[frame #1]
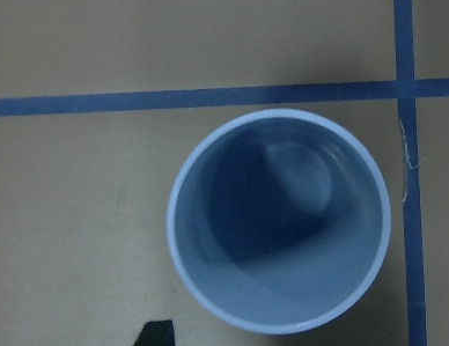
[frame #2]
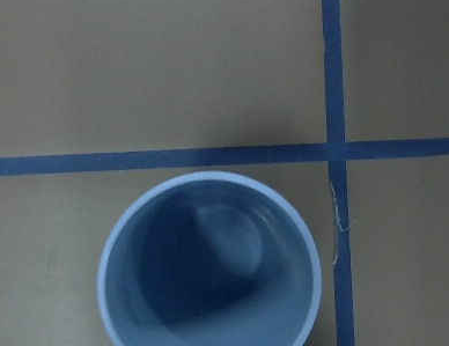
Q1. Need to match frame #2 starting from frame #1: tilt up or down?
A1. up

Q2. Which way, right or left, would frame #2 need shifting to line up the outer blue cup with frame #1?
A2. right

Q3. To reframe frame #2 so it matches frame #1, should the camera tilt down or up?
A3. down

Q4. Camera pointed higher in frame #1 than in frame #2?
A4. no

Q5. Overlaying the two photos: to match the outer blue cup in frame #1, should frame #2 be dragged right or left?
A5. right

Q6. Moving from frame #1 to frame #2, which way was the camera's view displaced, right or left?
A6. right

